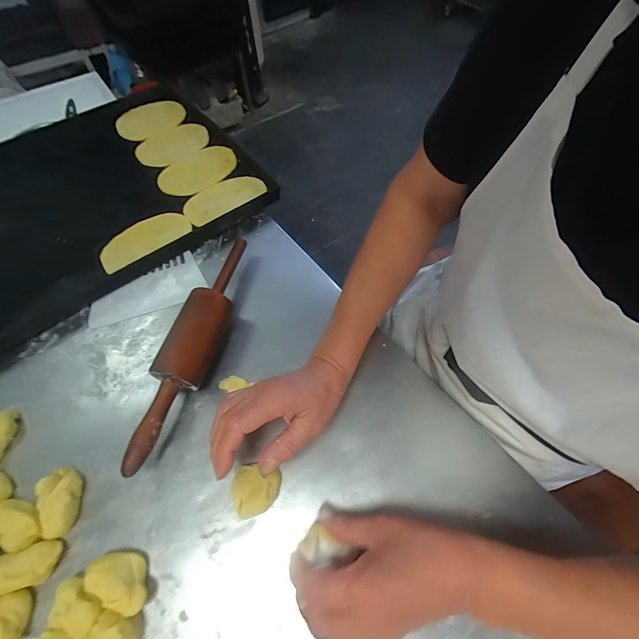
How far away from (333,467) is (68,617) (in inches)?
10.31

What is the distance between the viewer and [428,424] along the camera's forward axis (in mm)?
383

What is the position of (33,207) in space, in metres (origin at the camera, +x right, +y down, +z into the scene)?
(-0.481, -0.188, 0.518)

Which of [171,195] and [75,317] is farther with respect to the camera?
[171,195]

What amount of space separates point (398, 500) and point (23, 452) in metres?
0.418

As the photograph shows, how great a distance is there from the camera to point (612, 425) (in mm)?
222

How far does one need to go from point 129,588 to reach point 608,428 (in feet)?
1.366

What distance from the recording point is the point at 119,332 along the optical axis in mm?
421

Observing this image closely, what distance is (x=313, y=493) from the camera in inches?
13.07

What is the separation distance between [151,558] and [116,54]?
164.3 cm

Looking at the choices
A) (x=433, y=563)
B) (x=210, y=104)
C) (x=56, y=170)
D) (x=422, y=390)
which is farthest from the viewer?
(x=210, y=104)

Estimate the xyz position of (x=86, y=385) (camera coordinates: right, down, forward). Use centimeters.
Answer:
(-29.1, 8.2, 38.8)

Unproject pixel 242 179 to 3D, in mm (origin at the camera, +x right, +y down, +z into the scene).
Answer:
(-135, -247, 543)

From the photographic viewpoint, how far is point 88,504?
328 millimetres

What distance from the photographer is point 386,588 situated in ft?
0.760

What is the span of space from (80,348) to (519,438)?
555mm

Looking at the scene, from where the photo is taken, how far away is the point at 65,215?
0.531 meters

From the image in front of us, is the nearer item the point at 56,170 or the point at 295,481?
the point at 295,481

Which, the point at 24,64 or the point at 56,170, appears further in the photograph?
the point at 24,64

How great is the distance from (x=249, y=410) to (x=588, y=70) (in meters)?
0.325

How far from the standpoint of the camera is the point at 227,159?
57.1 cm

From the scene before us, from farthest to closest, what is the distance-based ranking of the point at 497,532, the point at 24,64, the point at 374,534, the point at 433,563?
the point at 24,64
the point at 497,532
the point at 374,534
the point at 433,563

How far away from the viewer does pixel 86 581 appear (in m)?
0.275
